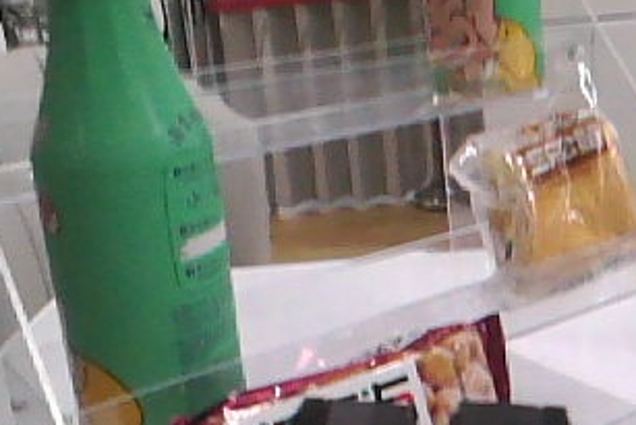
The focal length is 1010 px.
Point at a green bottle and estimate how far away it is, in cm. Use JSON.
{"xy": [123, 144], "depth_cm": 35.5}
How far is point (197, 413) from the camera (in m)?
0.379
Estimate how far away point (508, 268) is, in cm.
49.7
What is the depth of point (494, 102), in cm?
55.2
